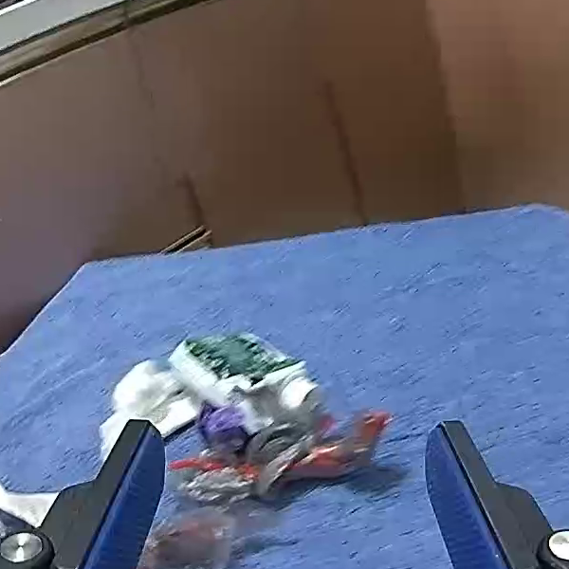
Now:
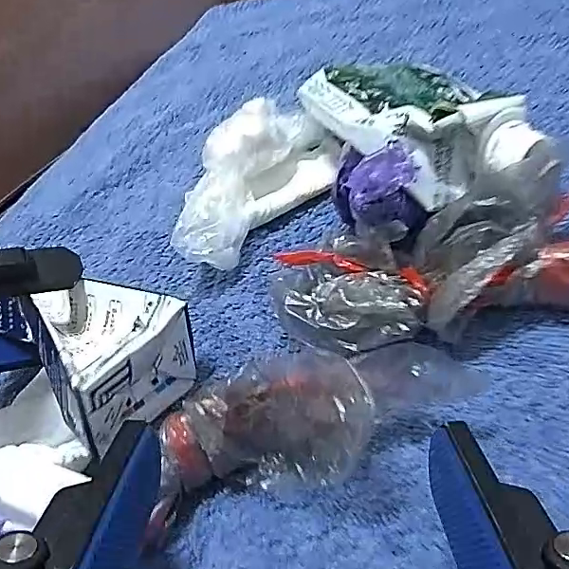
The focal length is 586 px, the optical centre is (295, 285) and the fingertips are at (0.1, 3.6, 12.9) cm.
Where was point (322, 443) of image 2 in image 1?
[211, 553]
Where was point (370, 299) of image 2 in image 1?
[225, 482]
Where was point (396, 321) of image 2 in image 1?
[240, 493]
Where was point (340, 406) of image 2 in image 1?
[219, 532]
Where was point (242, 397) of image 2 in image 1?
[164, 536]
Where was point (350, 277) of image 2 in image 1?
[212, 472]
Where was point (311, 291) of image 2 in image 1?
[191, 481]
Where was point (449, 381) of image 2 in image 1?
[270, 519]
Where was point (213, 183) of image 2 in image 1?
[119, 420]
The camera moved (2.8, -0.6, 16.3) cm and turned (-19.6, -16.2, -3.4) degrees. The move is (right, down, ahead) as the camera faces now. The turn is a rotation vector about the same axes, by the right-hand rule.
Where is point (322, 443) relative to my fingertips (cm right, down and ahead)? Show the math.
In image 1: (211, 553)
Lens distortion: too large to triangulate
Depth by eye ≈ 14.7 cm
Right of the camera = (x − centre x) × depth ÷ focal length = (322 − 295) × 14.7 ÷ 586 = 0.7 cm
Down from the camera = (y − centre y) × depth ÷ focal length = (443 − 285) × 14.7 ÷ 586 = 4.0 cm
Offset = (right, down, depth) − fingertips = (0.7, 4.0, 14.7) − (0.1, 3.6, 12.9) = (0.6, 0.4, 1.8) cm
Between the fingers? no
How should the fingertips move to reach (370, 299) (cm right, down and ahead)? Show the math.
In image 1: (225, 482)
Lens distortion: too large to triangulate
Depth by eye ≈ 18.3 cm
Right of the camera = (x − centre x) × depth ÷ focal length = (370 − 295) × 18.3 ÷ 586 = 2.3 cm
Down from the camera = (y − centre y) × depth ÷ focal length = (299 − 285) × 18.3 ÷ 586 = 0.4 cm
Offset = (right, down, depth) − fingertips = (2.3, 0.4, 18.3) − (0.1, 3.6, 12.9) = (2.2, -3.2, 5.4) cm
Between the fingers? no
